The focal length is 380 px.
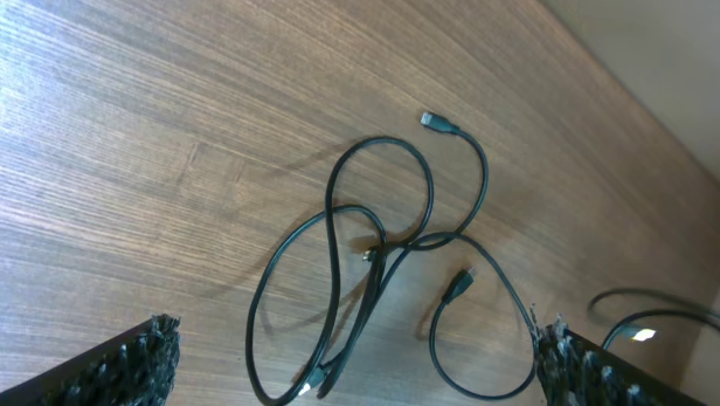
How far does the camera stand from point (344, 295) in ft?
1.203

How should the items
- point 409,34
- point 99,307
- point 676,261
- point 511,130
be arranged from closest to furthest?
1. point 99,307
2. point 409,34
3. point 511,130
4. point 676,261

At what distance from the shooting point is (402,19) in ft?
1.129

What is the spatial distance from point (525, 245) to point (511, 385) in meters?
0.196

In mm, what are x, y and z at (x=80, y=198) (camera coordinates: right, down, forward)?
(-195, -3, 263)

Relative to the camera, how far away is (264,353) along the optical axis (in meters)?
0.342

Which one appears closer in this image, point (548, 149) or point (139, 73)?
point (139, 73)

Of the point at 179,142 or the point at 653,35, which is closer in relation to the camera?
the point at 179,142

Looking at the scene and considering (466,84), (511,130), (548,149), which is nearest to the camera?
(466,84)

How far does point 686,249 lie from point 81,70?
2.832ft

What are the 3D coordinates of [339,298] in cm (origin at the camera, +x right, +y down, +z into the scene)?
(-2.0, 9.2, 36.5)

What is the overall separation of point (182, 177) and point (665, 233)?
2.323 ft

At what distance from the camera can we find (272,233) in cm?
32.7

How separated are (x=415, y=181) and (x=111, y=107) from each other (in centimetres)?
26.0

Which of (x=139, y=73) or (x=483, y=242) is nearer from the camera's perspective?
(x=139, y=73)

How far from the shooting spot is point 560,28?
0.428m

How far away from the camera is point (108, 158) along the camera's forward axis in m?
0.266

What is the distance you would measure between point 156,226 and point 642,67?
552 mm

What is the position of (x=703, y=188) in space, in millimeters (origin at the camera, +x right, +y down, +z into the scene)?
(582, -24, 630)

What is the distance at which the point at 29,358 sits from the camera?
267 millimetres

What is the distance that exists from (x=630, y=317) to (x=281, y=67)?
0.653 meters

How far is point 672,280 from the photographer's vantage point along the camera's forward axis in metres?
0.641

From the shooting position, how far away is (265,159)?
31.3 cm
